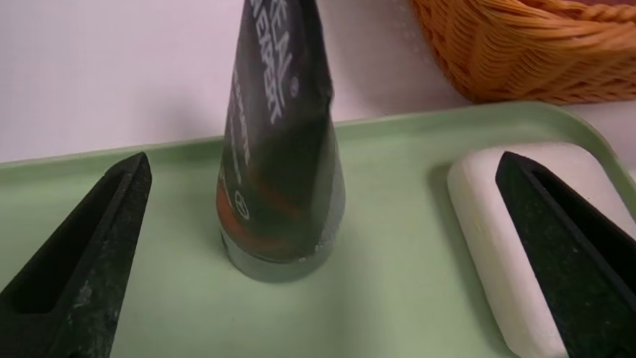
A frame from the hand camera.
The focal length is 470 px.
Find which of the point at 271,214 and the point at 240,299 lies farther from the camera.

It's the point at 240,299.

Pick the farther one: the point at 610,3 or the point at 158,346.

Looks like the point at 610,3.

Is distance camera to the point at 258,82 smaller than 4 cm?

No

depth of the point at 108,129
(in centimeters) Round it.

I'd estimate 22 cm.

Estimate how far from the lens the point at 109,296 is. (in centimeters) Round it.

It's roughly 9 cm from the lens.

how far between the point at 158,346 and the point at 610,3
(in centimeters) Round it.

I get 27 cm.

